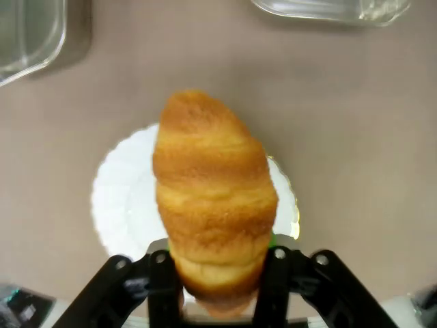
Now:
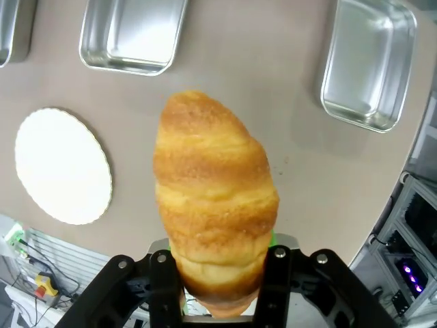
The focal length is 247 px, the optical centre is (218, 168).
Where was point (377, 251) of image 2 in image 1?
out of view
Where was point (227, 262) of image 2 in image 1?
moved
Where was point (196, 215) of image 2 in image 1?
moved
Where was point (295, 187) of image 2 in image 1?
out of view
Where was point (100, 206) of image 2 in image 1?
hidden
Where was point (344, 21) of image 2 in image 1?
out of view
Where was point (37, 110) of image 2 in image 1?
[127, 138]
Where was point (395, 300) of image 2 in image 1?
out of view
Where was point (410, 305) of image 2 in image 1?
out of view
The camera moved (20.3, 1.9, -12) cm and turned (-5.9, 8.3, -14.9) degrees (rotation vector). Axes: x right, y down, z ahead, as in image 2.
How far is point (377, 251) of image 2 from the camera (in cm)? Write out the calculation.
In image 1: out of view, so can't triangulate
Depth by eye ≈ 132.7 cm
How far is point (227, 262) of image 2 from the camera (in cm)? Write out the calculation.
In image 1: it moved, so can't triangulate
Depth by eye ≈ 9.0 cm
